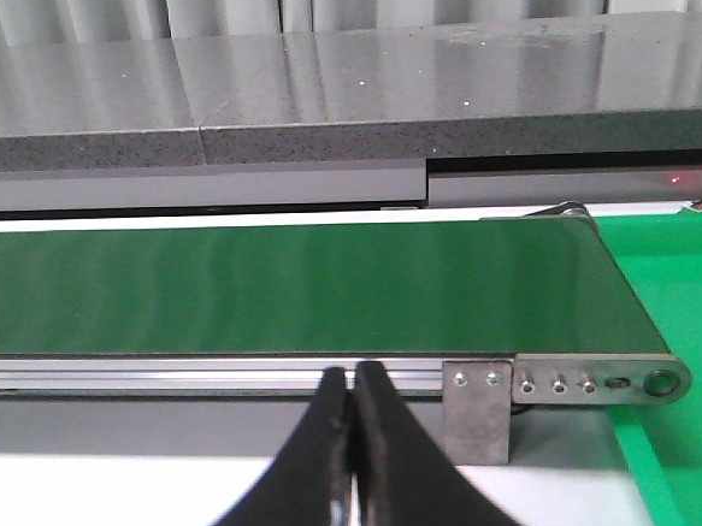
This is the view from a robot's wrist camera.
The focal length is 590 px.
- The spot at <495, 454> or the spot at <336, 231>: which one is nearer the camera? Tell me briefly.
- Going with the spot at <495, 454>.
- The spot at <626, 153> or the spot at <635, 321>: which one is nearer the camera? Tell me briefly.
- Going with the spot at <635, 321>.
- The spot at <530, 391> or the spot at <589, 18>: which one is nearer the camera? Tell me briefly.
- Going with the spot at <530, 391>.
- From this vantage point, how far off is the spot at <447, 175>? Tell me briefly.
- The spot at <447, 175> sits about 60.1 cm away.
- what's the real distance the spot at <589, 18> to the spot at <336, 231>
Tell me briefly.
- Looks like 84.5 cm.
